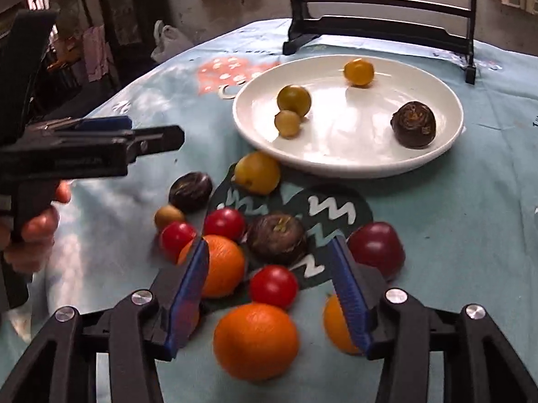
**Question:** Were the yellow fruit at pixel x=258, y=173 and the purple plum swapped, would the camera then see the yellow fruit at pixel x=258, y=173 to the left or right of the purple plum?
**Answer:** Right

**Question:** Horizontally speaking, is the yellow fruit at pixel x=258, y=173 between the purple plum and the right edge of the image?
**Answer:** No

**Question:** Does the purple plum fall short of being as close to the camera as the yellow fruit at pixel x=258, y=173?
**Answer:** No

